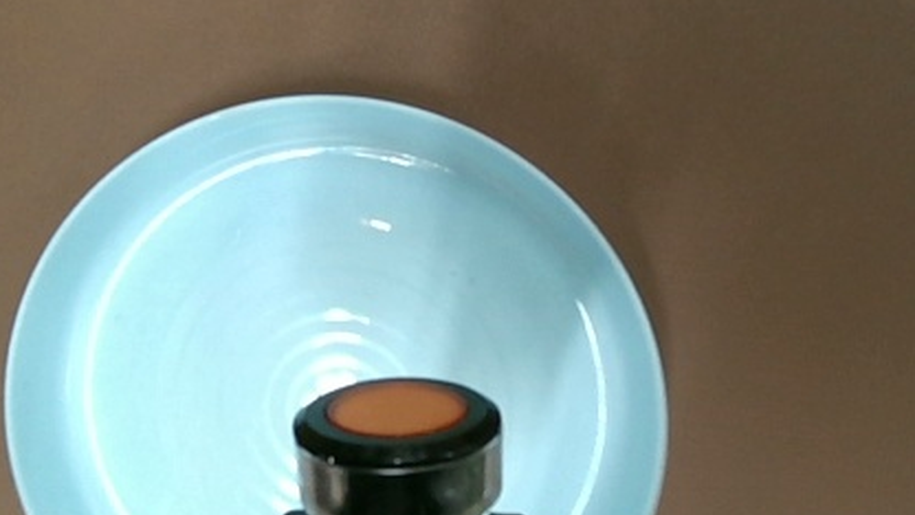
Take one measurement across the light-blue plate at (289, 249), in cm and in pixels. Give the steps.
Physical size ≈ 18.0 cm
Opposite edges: (8, 392), (649, 330)
Size in pixels = √((649 − 8)² + (392 − 330)²) = 644 px
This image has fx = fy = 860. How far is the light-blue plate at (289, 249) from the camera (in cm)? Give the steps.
Depth = focal length × physical size / size in pixels = 860 × 18.0 / 644 = 24.0 cm
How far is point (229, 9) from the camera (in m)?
0.24
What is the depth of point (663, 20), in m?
0.23
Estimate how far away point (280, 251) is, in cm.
24.3
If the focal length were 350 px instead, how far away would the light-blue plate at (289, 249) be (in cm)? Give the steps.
Depth = focal length × physical size / size in pixels = 350 × 18.0 / 644 = 9.8 cm
